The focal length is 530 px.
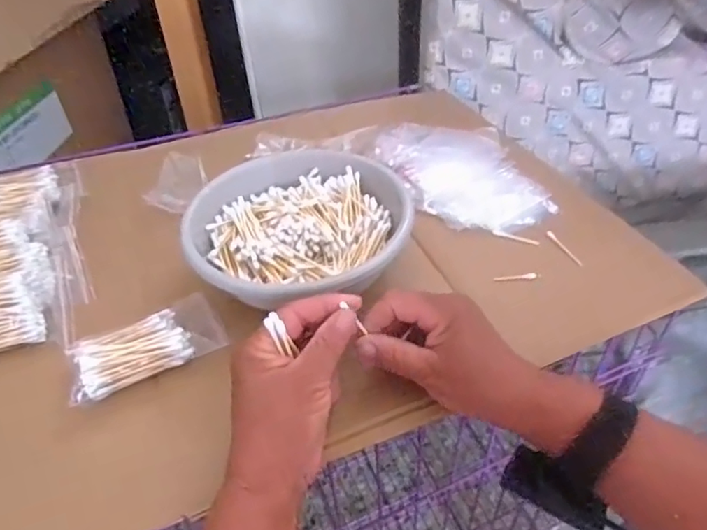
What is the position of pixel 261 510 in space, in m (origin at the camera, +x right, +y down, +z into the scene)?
(-0.051, 0.138, 0.303)

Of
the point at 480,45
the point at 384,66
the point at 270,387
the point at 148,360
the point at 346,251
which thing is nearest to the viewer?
the point at 270,387

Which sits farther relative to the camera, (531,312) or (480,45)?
(480,45)

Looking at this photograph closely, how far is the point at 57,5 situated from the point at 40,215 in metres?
0.705

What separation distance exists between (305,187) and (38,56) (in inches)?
31.08

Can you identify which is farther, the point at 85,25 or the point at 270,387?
the point at 85,25

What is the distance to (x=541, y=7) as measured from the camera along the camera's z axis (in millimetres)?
716

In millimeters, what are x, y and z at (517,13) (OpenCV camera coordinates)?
(224, -342, 713)

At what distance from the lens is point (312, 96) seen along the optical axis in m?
1.175

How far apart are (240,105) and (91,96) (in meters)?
0.331

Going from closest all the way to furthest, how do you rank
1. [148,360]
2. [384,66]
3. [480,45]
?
1. [148,360]
2. [480,45]
3. [384,66]

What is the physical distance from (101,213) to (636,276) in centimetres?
50.9

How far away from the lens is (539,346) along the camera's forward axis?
0.466m

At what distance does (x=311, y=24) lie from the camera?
3.561ft

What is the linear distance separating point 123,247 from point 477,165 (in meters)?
0.378

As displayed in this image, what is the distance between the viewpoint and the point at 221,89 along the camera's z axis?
1.331 metres

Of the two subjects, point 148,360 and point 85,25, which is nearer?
point 148,360

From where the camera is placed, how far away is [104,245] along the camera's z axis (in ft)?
1.690

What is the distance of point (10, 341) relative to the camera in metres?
0.441

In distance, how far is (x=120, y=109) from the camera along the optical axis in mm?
1298

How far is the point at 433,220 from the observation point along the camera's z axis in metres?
0.531

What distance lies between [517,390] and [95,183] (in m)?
0.487

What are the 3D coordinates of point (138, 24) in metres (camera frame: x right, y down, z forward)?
(-0.481, -0.542, 1.231)
